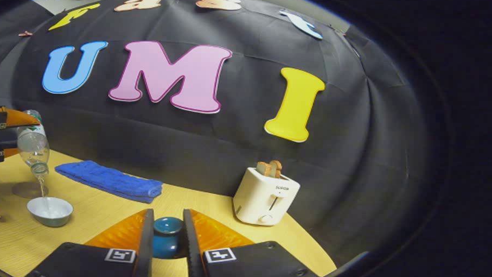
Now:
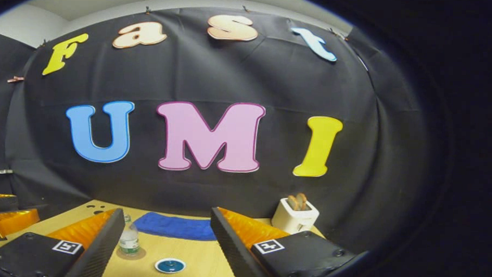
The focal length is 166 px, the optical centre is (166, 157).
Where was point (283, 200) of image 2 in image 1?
[252, 168]
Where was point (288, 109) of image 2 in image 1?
[259, 57]
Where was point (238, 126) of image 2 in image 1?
[200, 63]
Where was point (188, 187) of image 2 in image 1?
[136, 127]
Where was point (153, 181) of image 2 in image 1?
[99, 115]
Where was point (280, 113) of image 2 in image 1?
[250, 60]
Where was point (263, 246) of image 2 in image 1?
on the gripper
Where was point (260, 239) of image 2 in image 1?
on the gripper
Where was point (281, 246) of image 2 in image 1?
on the gripper
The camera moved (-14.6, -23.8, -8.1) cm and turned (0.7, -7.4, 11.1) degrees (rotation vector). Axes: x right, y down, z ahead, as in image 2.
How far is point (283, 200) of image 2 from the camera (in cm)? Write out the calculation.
Match in image 1: (252, 168)
Lens distortion: too large to triangulate
Depth by eye ≈ 53.5 cm
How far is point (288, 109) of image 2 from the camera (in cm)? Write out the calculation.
Match in image 1: (259, 57)
Lens distortion: too large to triangulate
Depth by eye ≈ 43.8 cm
